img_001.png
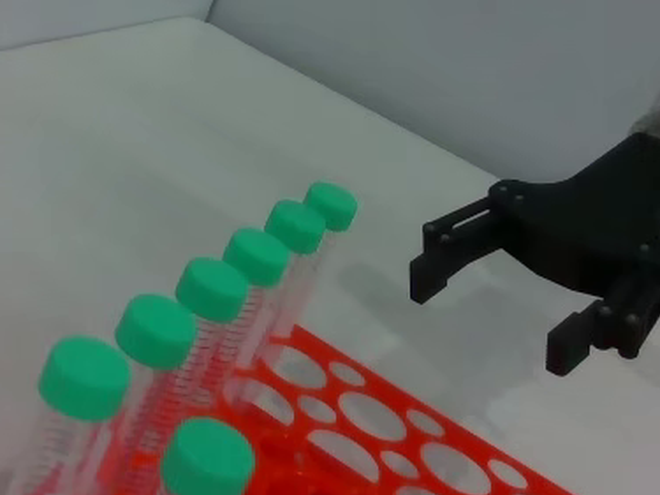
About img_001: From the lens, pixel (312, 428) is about 402mm away.
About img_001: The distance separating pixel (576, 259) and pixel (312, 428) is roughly 149mm.
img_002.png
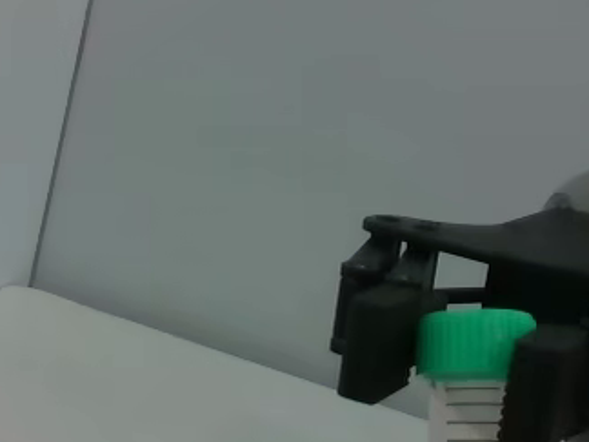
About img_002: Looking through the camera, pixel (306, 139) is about 838mm away.
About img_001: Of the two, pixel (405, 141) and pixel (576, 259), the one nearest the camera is pixel (576, 259).
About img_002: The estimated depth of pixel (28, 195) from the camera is 843mm.
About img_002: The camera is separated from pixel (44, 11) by 772mm.
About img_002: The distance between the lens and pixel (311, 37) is 825mm.
